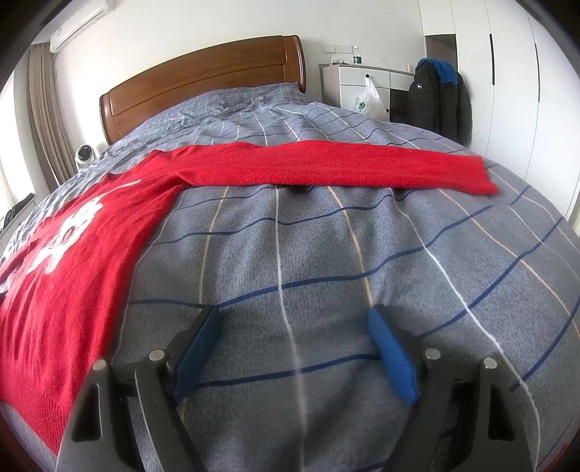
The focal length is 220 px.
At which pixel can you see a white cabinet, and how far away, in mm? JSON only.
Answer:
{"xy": [362, 84], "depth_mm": 1175}

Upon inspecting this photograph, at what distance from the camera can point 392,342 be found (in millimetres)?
72

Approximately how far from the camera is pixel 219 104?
3.454 feet

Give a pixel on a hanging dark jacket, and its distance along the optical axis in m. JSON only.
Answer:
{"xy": [439, 97], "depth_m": 1.112}

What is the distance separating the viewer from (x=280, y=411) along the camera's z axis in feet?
0.211

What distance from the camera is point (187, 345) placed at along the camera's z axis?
7.1cm

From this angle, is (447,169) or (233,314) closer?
(233,314)

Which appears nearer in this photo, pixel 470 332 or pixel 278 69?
pixel 470 332

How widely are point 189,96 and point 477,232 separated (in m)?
1.819

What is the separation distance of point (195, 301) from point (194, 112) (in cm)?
134.3

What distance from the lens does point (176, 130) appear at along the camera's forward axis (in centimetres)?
79.2

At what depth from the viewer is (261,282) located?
0.358ft

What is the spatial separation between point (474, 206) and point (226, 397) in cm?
20.6

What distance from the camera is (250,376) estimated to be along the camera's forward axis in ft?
0.246

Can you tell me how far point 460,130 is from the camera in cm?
122.0

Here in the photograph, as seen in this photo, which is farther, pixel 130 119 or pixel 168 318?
pixel 130 119

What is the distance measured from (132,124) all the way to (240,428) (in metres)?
2.061

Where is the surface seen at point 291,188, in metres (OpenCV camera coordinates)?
(0.001, -0.052, 0.188)

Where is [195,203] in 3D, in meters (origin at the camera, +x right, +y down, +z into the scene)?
(-0.085, -0.041, 0.185)

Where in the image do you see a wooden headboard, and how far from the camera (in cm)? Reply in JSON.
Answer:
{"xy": [203, 84], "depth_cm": 122.3}
